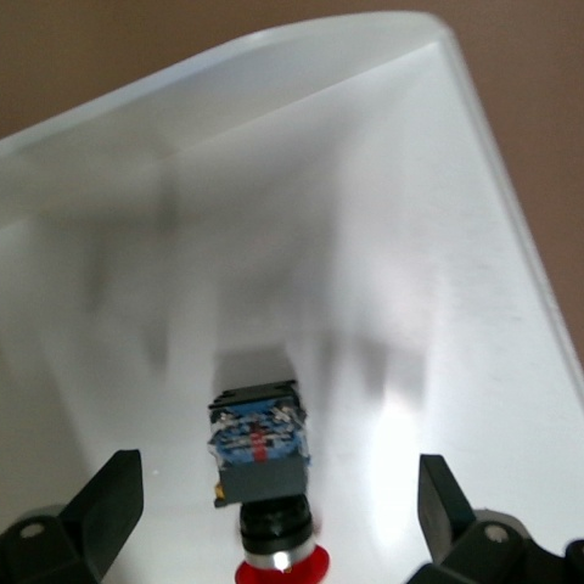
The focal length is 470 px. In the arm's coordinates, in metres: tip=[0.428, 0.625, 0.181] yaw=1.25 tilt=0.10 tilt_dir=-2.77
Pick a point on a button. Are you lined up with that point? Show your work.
Button: pixel (279, 490)
Going straight down, the gripper lands at: (292, 437)
Gap right in the image ≈ -0.005 m
Gap up in the image ≈ -0.022 m
Image right, in the arm's axes = (cos(yaw), sin(yaw)) = (cos(1.25), sin(1.25)) = (0.315, 0.949)
Image up, in the arm's axes = (-sin(yaw), cos(yaw)) = (-0.949, 0.315)
Move = gap right * image right + gap up * image up = -0.005 * (0.315, 0.949) + (-0.022) * (-0.949, 0.315) = (0.019, -0.012) m
Goal = tip + move = (0.428, 0.625) + (0.019, -0.012) = (0.447, 0.613) m
Length of the move = sqrt(0.019^2 + (-0.012)^2) = 0.022 m
Lined up (within 0.02 m)? 0.022 >= 0.02, so no
